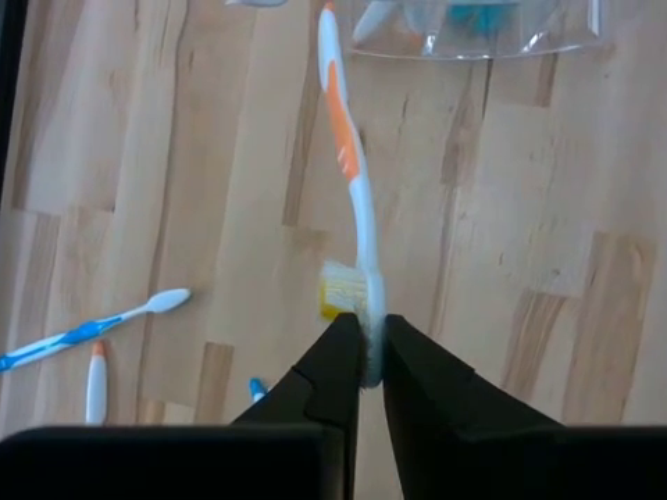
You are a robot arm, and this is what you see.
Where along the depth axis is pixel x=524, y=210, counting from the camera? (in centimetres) 31.9
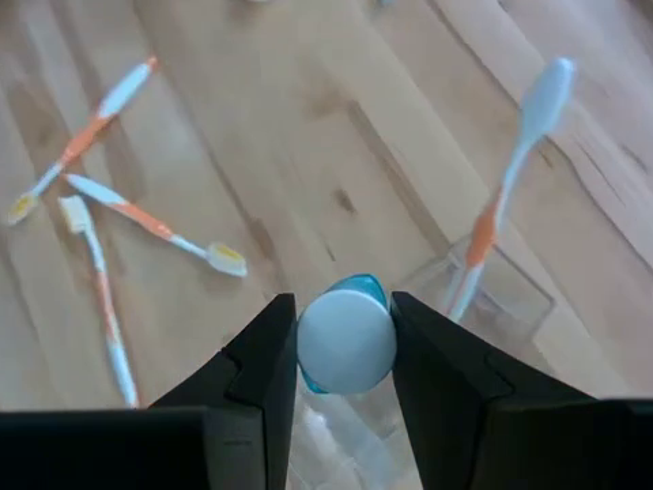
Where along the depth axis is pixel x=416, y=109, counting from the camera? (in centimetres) 33.5
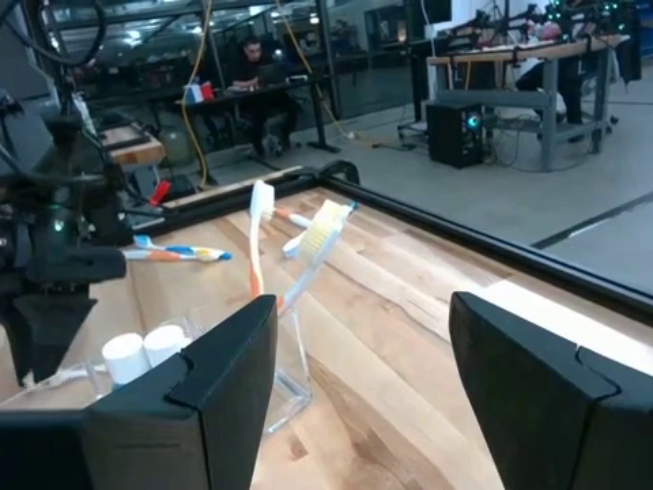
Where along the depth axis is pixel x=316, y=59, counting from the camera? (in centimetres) 455.2
